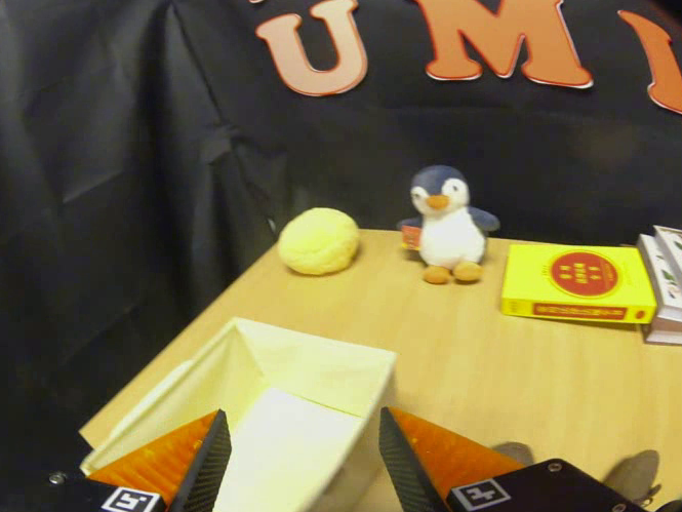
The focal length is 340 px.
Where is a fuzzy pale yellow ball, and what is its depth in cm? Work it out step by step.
Pixel: (319, 241)
Edge pixels: (276, 242), (359, 242)
Size in the image = 359 - 276 = 83 px
Real size: about 17.0 cm
Depth = focal length * real size / size in the image = 340 * 17.0 / 83 = 69.6 cm
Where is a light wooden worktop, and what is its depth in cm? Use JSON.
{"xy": [554, 388], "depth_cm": 32.0}
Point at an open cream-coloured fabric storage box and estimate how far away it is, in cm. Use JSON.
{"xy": [287, 408], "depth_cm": 41.3}
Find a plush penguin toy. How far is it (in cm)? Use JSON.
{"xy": [449, 224], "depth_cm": 55.7}
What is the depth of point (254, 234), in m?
1.230
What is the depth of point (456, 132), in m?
0.642
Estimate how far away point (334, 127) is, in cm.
84.3
